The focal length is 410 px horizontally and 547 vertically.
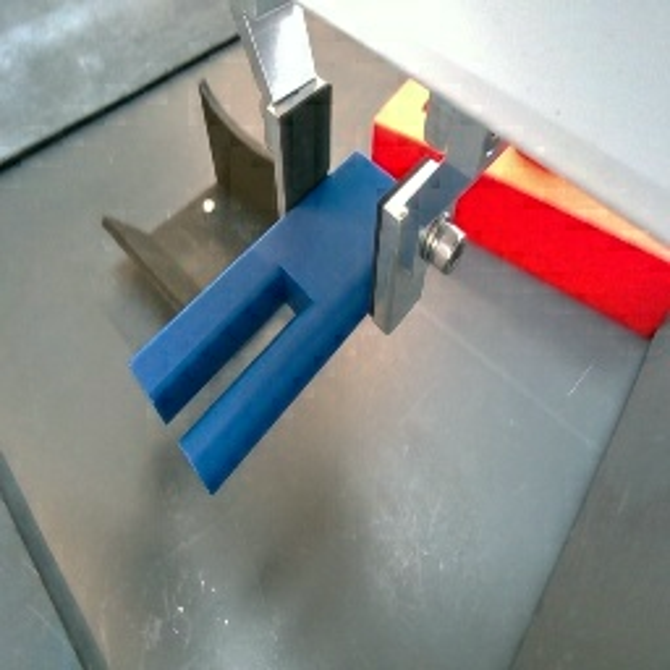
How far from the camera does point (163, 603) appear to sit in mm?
206

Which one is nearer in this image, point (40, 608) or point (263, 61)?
point (263, 61)

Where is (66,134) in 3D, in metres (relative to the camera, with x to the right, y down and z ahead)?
(-0.267, -0.154, 0.414)

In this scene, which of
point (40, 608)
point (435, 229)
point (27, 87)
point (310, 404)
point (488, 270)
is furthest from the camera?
point (27, 87)

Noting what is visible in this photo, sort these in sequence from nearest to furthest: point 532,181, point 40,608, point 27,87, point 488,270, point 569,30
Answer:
point 569,30, point 40,608, point 532,181, point 488,270, point 27,87

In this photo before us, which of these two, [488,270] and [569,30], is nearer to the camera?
[569,30]

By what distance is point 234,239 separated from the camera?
325mm

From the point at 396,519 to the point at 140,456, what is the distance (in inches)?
6.07

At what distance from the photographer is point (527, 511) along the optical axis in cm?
22.6

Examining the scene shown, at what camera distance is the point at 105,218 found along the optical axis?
294 millimetres

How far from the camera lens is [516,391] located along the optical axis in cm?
26.3

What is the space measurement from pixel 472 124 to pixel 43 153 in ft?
1.473

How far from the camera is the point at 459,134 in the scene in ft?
0.324

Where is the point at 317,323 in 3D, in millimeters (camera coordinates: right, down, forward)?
(-3, -3, 121)

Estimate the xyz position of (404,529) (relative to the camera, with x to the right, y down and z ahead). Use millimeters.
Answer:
(42, 80, 223)

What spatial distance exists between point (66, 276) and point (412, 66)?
326 mm

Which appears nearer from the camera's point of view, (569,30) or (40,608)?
(569,30)

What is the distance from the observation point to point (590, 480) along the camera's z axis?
235 millimetres

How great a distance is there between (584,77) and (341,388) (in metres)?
0.217

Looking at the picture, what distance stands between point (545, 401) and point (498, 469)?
0.172ft

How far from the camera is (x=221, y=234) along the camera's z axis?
32.8 cm

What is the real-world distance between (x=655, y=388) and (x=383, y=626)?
19.3 centimetres

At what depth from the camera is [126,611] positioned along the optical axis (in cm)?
20.5
